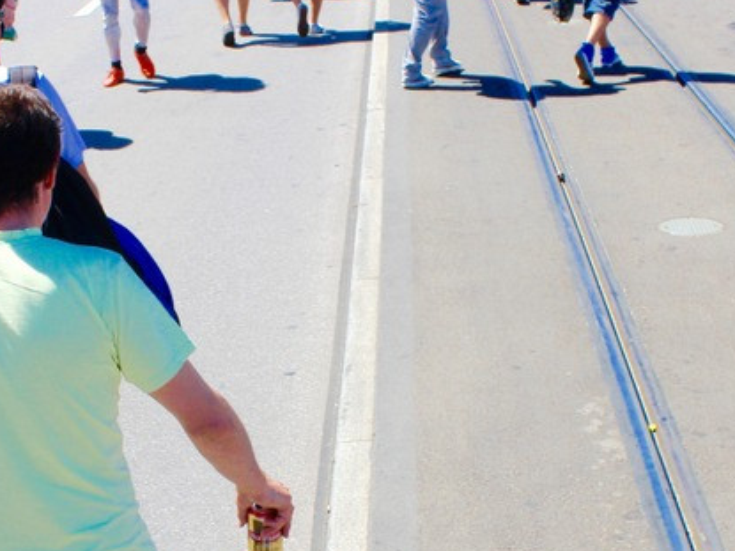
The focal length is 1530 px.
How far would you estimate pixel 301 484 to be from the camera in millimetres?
5285

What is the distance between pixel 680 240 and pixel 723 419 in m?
2.14

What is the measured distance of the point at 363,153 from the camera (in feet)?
31.5

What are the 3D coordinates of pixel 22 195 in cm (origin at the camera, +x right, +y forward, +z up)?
(-62, 271, 14)

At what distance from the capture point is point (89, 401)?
105 inches

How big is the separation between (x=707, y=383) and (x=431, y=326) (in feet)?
4.09

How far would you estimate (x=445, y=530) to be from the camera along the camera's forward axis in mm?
4853

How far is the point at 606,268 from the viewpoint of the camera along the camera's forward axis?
284 inches

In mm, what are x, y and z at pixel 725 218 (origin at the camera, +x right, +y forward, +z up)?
(1783, 7921, 277)

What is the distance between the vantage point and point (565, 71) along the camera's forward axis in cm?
1169

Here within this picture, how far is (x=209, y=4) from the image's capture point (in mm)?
17157

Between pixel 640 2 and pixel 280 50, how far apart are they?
342 cm

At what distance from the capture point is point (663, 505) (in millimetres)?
4944

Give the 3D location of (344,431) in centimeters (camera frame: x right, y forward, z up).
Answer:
(-9, 561, -57)

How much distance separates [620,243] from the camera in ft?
24.9
